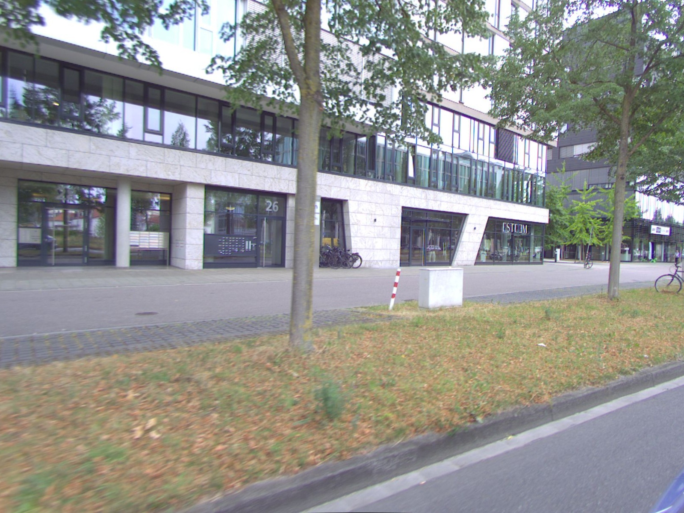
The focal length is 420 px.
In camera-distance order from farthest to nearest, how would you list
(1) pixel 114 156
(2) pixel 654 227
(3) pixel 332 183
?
(2) pixel 654 227
(3) pixel 332 183
(1) pixel 114 156

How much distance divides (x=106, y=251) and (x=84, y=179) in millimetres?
3343

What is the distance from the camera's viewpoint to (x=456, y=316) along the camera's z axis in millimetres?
7889

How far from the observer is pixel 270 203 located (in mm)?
19833

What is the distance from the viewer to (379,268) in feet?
69.3

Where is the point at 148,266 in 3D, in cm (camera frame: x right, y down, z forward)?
(-767, 40, 1720)

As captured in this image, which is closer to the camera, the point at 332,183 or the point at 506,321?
the point at 506,321

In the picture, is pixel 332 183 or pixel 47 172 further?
pixel 332 183

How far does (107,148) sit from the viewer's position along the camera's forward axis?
15416mm

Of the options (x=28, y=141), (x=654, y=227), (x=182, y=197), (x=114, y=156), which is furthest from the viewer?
(x=654, y=227)

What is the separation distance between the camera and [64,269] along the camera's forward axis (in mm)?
15357

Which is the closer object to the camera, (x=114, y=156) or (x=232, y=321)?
(x=232, y=321)

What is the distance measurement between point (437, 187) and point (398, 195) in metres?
3.71

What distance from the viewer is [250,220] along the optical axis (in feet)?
78.3

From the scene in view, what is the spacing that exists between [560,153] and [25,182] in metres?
55.6

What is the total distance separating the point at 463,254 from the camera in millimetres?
27727

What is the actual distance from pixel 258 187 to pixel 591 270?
21.2 metres

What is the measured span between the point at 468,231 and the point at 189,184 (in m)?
18.0

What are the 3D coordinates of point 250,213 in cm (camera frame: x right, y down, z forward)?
(-508, -232, 2399)

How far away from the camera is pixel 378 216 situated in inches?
912

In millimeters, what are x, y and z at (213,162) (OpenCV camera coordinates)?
(-5274, -3719, 17661)

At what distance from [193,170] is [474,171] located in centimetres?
1929

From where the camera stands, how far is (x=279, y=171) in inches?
767
